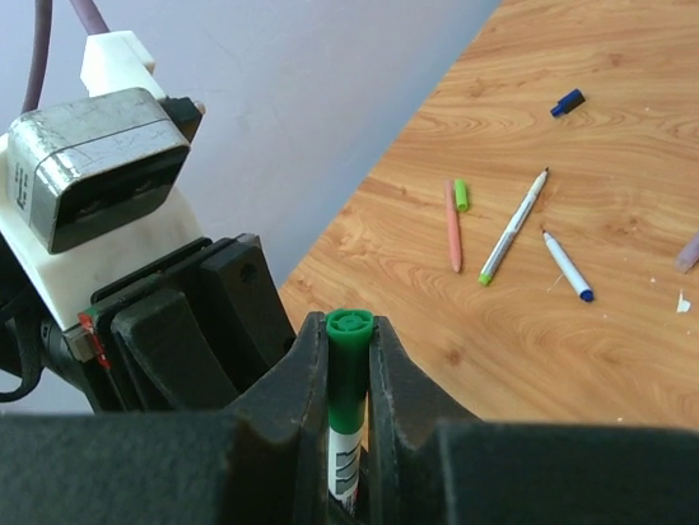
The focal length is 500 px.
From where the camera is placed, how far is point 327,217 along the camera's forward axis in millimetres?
786

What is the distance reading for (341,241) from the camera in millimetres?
670

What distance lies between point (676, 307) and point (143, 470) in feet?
1.209

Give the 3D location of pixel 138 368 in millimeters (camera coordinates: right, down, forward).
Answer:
(-67, 33, 156)

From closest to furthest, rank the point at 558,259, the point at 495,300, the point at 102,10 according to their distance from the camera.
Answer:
1. the point at 558,259
2. the point at 495,300
3. the point at 102,10

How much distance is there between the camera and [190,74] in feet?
2.107

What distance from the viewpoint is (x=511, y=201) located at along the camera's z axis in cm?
48.7

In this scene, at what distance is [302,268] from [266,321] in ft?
1.706

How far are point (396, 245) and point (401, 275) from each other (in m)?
0.054

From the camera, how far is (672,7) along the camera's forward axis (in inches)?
19.22

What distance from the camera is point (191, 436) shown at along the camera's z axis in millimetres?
36

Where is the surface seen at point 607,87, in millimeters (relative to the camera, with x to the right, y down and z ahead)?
(258, -175, 486)

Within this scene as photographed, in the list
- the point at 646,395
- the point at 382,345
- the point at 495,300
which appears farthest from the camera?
the point at 495,300

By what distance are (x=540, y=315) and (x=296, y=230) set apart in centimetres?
45.2

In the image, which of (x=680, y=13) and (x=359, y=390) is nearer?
(x=359, y=390)

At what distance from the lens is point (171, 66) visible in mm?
630

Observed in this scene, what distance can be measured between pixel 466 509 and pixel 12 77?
69.4 cm

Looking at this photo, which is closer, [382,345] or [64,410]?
[382,345]

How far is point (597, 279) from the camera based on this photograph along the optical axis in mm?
372

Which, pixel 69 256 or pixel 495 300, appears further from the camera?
pixel 495 300

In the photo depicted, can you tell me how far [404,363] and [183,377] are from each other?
8.3 cm

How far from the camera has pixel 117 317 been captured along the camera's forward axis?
15.3cm

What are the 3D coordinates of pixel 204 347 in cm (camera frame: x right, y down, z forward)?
(-4.7, 2.8, 16.2)
